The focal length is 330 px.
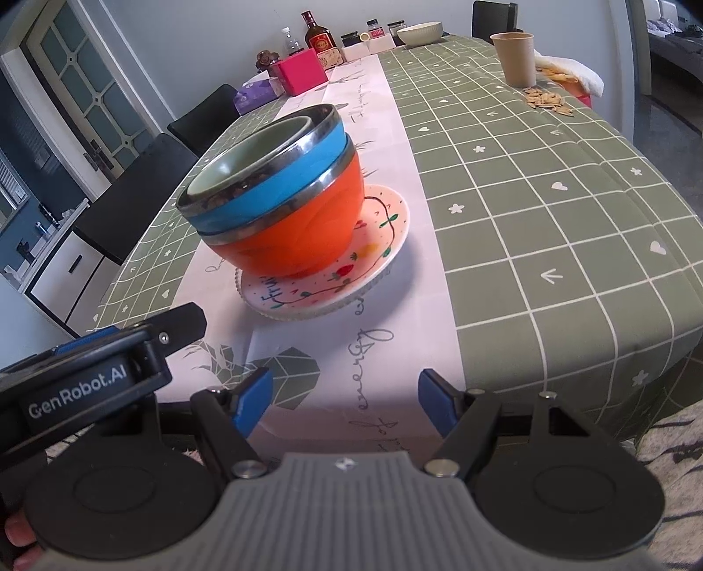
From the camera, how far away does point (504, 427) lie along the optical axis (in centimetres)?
8.0

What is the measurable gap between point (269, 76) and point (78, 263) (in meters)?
1.54

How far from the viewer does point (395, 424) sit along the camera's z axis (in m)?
0.18

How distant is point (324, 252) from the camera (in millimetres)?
214

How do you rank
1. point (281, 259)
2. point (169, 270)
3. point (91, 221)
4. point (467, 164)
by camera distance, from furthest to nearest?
point (91, 221) > point (169, 270) > point (467, 164) > point (281, 259)

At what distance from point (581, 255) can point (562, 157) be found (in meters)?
0.14

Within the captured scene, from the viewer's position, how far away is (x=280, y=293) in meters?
0.24

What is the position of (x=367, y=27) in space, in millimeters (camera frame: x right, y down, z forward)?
(77, -984, 905)

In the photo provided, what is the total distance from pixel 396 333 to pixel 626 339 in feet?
0.49

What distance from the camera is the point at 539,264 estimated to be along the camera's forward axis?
19.8cm

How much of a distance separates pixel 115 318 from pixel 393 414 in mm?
424

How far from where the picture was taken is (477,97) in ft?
1.32

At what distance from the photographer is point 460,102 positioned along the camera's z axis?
41.0cm

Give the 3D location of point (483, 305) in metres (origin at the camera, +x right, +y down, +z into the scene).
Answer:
(0.087, 0.006, 0.197)

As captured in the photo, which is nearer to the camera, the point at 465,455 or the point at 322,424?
the point at 465,455

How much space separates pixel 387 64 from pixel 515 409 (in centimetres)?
92.2

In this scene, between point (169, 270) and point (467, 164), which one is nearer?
point (467, 164)

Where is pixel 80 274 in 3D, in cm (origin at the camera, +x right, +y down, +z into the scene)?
(-156.7, -13.0, 147.6)

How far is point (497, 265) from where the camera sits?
0.692 feet

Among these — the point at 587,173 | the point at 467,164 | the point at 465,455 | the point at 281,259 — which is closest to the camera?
the point at 465,455

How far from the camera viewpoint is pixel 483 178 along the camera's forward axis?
0.908ft

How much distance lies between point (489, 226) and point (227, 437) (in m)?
0.23

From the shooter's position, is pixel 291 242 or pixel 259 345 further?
pixel 259 345
